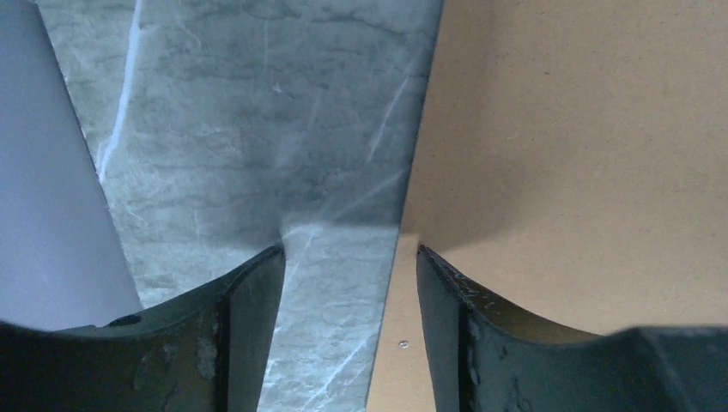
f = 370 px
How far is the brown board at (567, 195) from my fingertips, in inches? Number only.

3.5

